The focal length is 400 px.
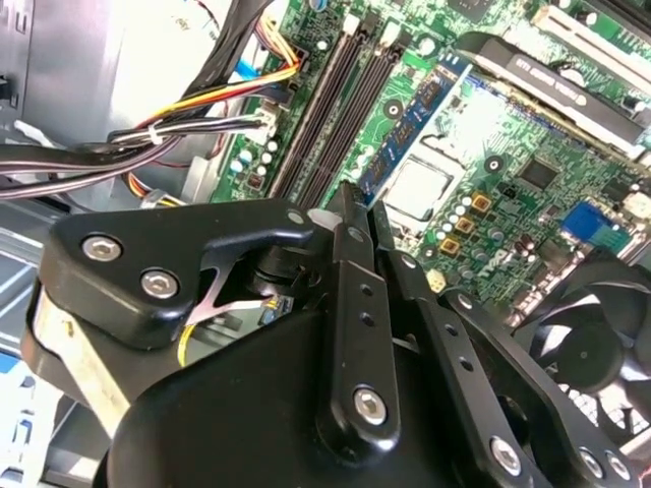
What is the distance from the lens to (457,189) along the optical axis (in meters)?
0.269

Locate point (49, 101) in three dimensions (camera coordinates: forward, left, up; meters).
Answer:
(0.269, 0.185, 0.094)

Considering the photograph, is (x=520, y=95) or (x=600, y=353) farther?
(x=600, y=353)

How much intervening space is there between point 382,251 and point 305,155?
0.139 m

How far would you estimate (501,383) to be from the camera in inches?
4.13

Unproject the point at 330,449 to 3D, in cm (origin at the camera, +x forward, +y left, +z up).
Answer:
(6.3, -0.1, -3.3)

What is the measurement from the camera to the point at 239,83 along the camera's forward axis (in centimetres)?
19.7

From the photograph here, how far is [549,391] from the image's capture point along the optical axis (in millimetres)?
97

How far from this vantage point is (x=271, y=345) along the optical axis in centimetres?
7.8

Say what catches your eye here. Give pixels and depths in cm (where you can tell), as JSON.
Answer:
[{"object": "ram", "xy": [417, 112]}, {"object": "black fan", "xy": [581, 346], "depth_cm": 21.1}]

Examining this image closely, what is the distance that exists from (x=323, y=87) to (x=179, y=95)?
99 millimetres

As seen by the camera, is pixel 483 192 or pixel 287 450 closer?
pixel 287 450

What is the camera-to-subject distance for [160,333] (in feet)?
0.237

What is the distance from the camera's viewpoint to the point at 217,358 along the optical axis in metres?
0.071

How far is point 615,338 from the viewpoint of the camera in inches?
7.77

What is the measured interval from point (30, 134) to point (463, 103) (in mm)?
247

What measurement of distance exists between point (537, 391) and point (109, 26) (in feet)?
0.960

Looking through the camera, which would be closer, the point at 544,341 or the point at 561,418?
the point at 561,418
